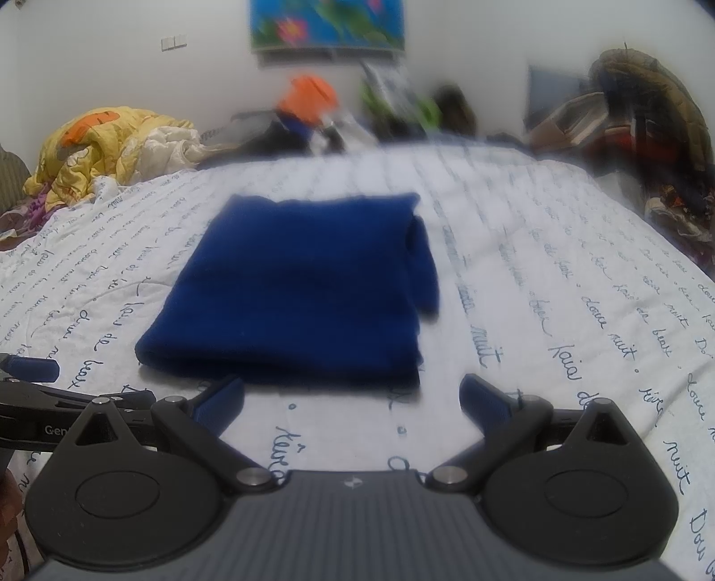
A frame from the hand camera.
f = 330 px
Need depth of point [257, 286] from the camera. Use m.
0.258 m
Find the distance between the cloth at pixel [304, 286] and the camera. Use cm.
25.6 cm
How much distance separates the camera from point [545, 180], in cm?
60.7 cm
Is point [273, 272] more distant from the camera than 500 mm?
nope
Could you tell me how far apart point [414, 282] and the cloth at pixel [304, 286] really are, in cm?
8.9 cm
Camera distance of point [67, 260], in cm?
39.9 cm
